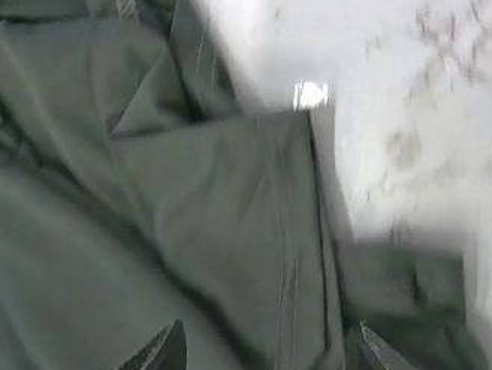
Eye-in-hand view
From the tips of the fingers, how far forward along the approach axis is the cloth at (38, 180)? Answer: 4.4 in
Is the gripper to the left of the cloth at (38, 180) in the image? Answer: Nope
